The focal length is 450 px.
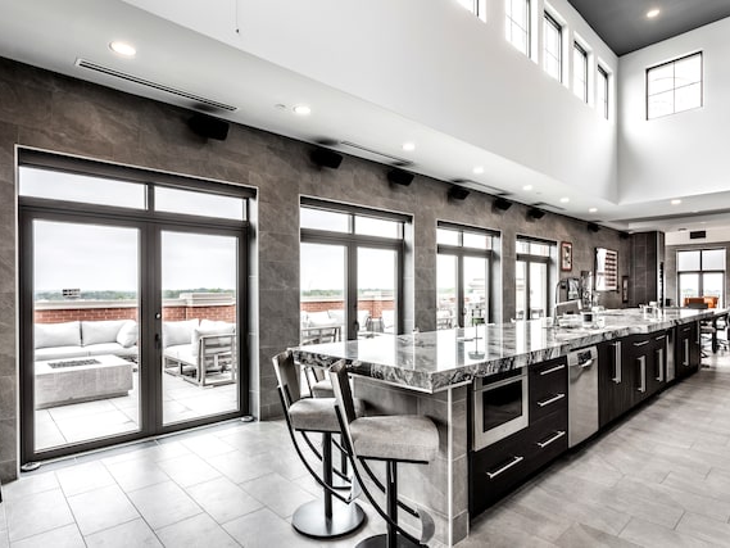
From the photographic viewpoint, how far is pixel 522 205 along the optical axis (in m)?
8.62

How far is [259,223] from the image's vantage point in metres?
4.56

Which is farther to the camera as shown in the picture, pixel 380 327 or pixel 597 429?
pixel 380 327

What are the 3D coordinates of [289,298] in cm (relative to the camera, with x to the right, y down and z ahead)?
(-81, 26, 480)

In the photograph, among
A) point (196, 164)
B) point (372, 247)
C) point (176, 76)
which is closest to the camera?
point (176, 76)

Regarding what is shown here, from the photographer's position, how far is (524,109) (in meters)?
5.84

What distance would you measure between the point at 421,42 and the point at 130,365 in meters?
4.17

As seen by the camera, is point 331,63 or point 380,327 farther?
point 380,327

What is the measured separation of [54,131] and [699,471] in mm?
5335

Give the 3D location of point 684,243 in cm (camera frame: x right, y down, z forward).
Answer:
(1280, -123, 1800)

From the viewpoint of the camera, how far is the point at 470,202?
7361 millimetres

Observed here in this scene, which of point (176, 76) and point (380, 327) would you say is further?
point (380, 327)

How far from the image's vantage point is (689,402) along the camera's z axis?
5.14 m

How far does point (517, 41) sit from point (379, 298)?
12.9ft

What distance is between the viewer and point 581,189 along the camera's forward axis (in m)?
7.33

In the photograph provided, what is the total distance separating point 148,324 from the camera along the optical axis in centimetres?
396

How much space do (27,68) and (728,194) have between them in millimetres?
9655

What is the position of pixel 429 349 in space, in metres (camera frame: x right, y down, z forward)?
(0.41, 0.48, 2.86)

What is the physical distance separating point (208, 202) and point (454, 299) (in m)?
4.32

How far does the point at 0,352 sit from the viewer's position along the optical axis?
10.1 feet

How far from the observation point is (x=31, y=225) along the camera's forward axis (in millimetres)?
3395

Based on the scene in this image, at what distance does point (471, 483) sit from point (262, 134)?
3.76 m

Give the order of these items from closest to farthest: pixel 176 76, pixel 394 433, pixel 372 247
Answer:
pixel 394 433 < pixel 176 76 < pixel 372 247
